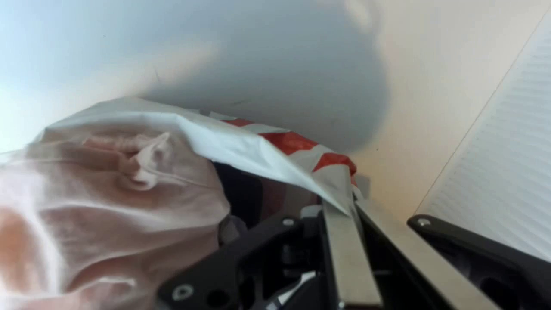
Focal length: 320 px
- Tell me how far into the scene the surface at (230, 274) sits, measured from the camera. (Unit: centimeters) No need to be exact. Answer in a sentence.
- From the viewpoint of this photo, the surface at (230, 274) is 9 cm away.
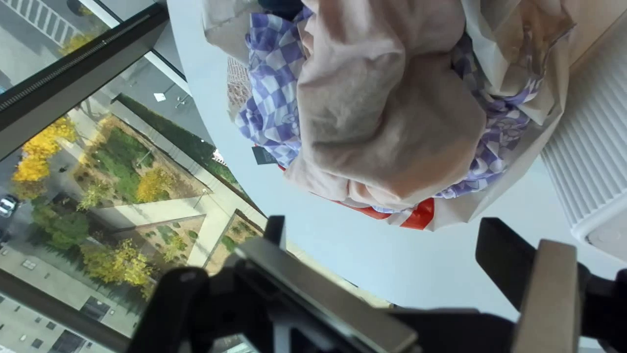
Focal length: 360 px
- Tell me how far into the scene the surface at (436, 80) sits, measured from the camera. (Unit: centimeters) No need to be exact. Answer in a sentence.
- From the viewpoint of this photo, the surface at (436, 80) is 27 cm away.
